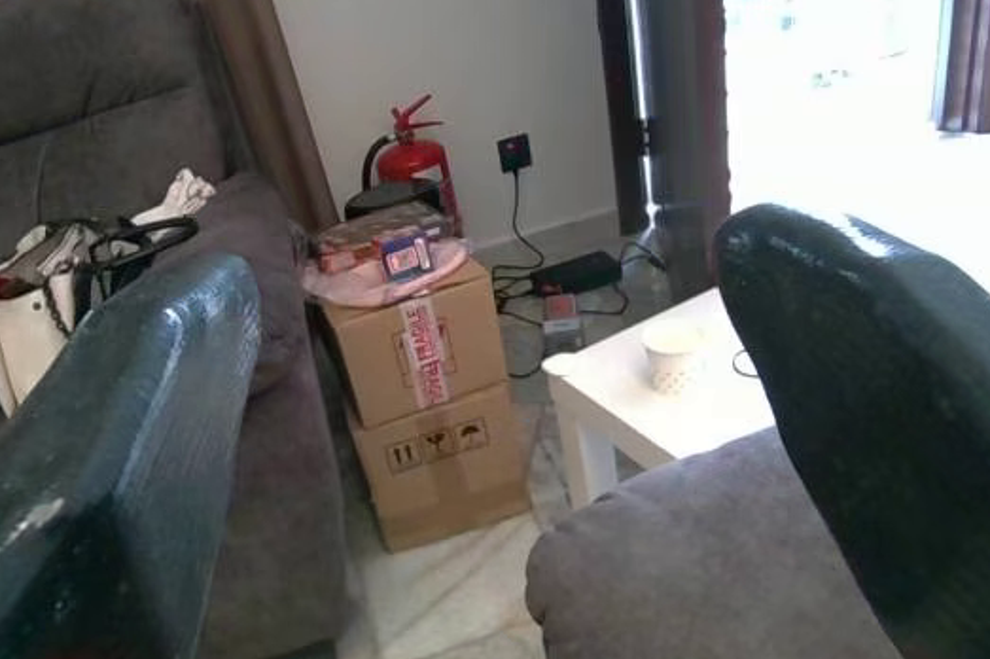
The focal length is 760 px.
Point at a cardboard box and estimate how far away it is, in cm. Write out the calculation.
Pixel: (443, 468)
Edges: (369, 484), (521, 445)
Span in the image = sqrt((521 - 369)**2 + (484 - 445)**2) = 157 px
True span ~ 23.8 cm
Distance from the camera = focal length * true span / span in the image = 760 * 23.8 / 157 = 115.2 cm
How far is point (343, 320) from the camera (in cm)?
104.3
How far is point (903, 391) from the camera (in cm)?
6.6
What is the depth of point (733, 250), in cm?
9.8
